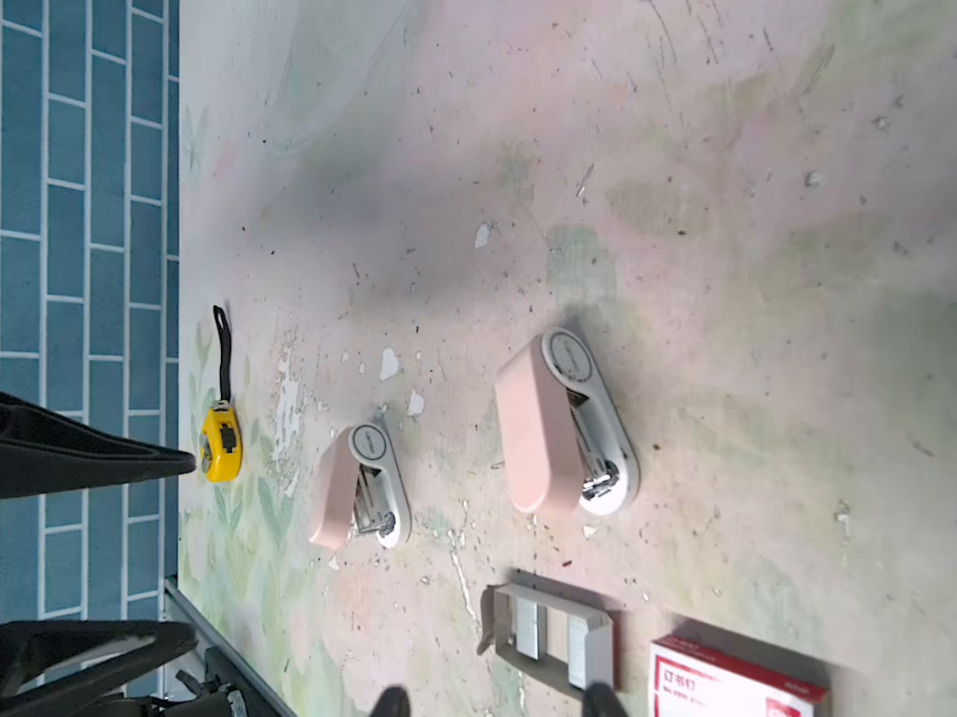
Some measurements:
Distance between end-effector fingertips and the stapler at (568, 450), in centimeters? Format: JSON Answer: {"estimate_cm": 10.7}
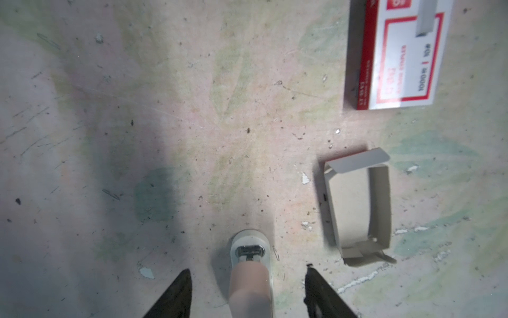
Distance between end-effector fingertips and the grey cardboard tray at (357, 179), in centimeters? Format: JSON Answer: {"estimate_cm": 8.5}
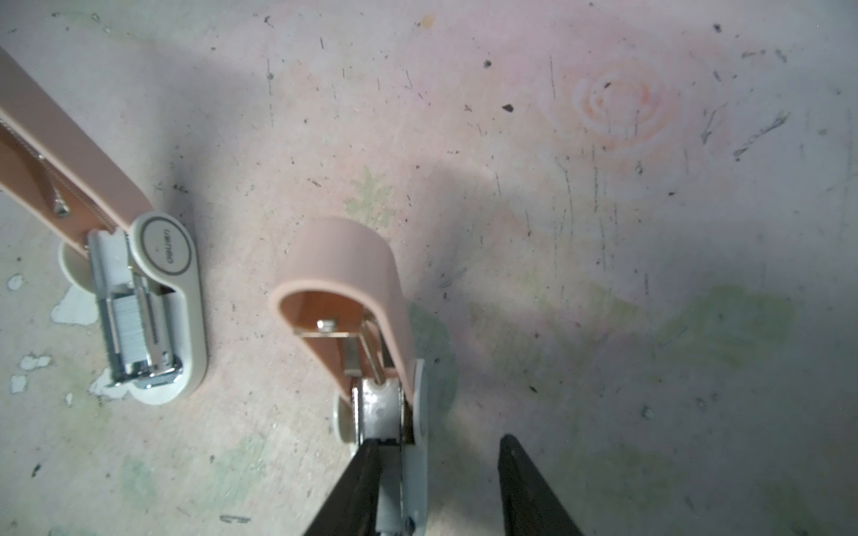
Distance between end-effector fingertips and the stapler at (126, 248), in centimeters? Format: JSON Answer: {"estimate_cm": 12.4}
